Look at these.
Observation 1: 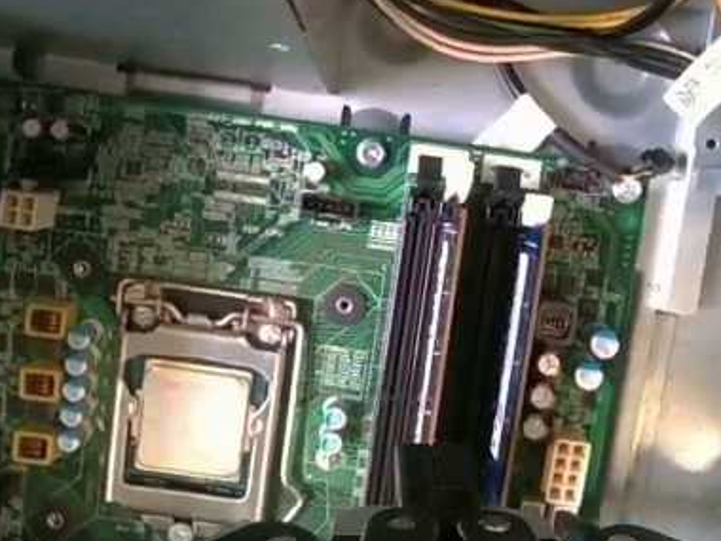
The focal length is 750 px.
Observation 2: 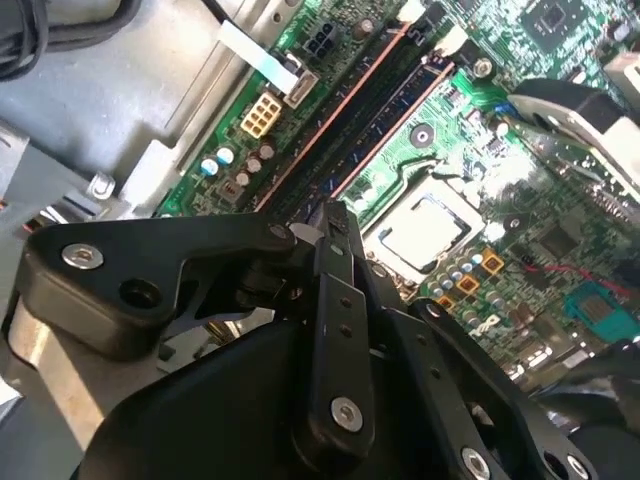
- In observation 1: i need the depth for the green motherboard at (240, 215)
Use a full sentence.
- The distance from the camera to the green motherboard at (240, 215) is 21.1 centimetres.
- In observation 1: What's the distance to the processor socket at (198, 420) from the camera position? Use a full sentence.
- From where the picture was taken, the processor socket at (198, 420) is about 21.3 centimetres away.
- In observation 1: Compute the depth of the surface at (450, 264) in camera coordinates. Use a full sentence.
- Looking through the camera, the surface at (450, 264) is about 19.4 centimetres away.
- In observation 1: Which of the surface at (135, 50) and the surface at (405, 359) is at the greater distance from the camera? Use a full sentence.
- Looking at the surface at (135, 50) and the surface at (405, 359), the one further back is the surface at (405, 359).
